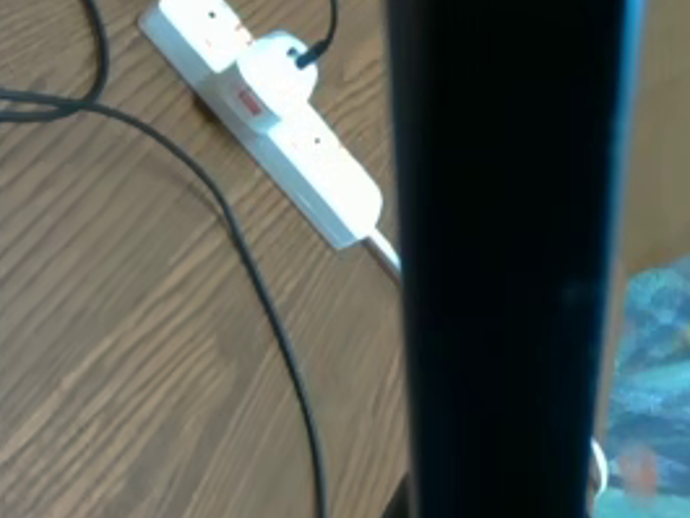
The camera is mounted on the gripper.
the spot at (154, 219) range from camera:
0.51 m
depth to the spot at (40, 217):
0.46 m
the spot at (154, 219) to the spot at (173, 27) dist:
0.13 m
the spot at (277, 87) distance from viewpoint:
0.55 m
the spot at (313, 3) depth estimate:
0.71 m
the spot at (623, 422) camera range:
1.17 m
